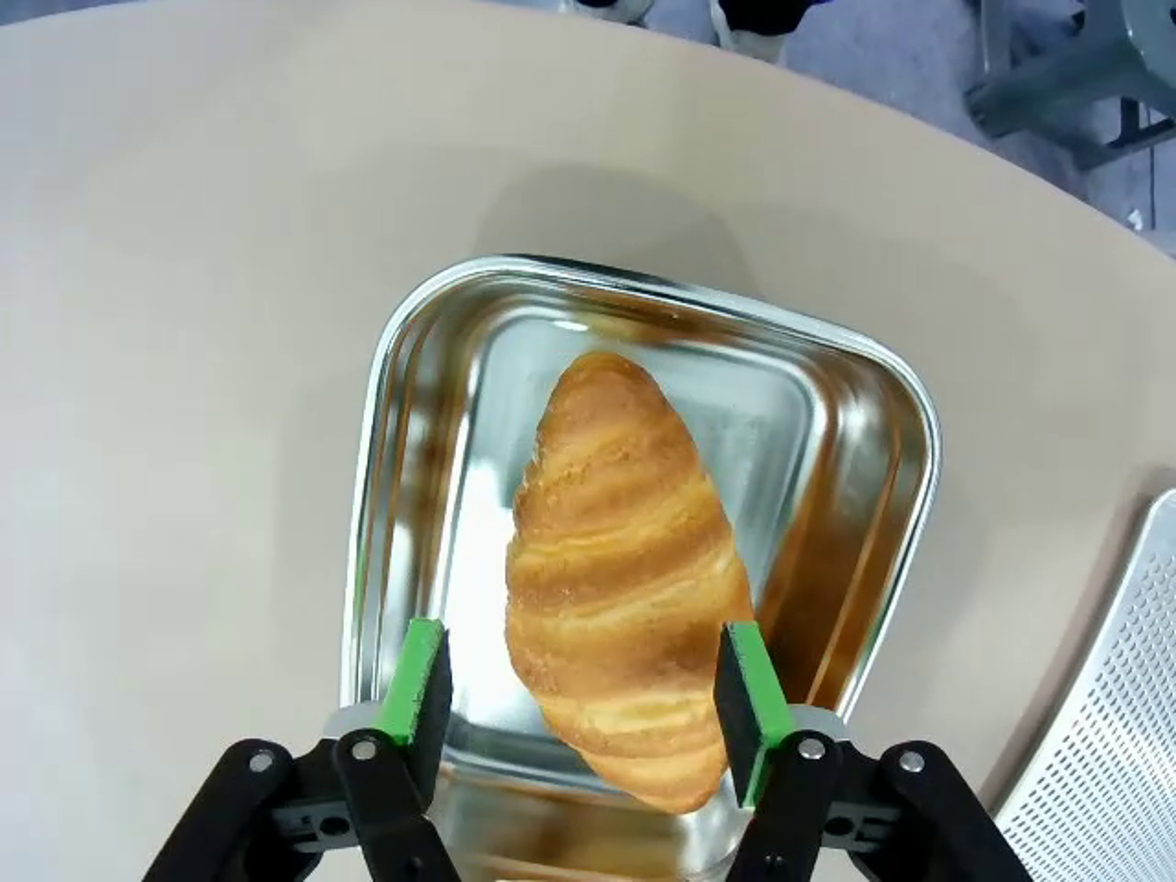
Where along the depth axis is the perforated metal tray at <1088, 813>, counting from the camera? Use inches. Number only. 9.4
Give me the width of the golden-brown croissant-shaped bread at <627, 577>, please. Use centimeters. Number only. 6.2
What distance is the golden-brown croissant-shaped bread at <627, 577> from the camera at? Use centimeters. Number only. 15.5
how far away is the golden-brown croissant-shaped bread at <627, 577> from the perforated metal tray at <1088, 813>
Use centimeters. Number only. 30.8
